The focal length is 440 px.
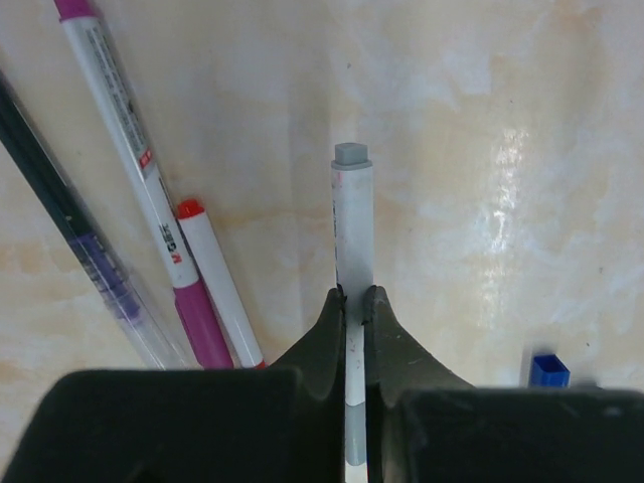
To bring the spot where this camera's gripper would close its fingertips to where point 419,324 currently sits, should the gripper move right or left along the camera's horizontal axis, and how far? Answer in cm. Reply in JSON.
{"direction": "right", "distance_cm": 2.9}

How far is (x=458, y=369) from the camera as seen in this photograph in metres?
0.195

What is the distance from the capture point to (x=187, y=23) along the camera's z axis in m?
0.146

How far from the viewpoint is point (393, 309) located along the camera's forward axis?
7.22 inches

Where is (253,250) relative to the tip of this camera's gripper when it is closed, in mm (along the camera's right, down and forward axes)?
(-40, -16, 25)

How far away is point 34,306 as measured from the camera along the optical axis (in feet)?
0.595

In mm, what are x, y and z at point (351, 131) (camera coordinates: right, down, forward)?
(11, -40, 158)

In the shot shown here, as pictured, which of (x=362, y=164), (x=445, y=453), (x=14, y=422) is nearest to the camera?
(x=445, y=453)

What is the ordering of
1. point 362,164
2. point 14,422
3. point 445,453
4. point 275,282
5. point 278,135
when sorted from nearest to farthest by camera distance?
point 445,453 → point 362,164 → point 278,135 → point 275,282 → point 14,422

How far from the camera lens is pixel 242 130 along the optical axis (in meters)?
0.157

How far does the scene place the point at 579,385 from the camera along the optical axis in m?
0.199

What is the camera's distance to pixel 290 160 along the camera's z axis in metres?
0.161

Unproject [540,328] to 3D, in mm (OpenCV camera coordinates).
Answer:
(99, 39, 187)

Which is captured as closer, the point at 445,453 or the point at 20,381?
the point at 445,453

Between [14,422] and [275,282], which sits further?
[14,422]

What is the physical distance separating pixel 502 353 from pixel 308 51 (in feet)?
0.496

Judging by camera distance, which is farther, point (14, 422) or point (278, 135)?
point (14, 422)

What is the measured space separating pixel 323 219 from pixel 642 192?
13.0 cm

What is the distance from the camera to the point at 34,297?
0.180m

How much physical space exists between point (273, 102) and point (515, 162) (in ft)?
0.307

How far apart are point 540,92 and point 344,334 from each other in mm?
119

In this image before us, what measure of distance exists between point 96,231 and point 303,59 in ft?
0.327

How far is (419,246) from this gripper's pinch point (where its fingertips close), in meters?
0.040

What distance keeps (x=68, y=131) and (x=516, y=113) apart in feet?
0.524

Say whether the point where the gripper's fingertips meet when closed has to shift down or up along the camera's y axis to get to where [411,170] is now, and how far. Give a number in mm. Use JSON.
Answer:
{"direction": "up", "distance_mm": 46}

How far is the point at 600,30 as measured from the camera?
0.474 feet

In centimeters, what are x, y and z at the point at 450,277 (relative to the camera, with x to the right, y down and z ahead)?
(5.4, 1.5, 17.8)
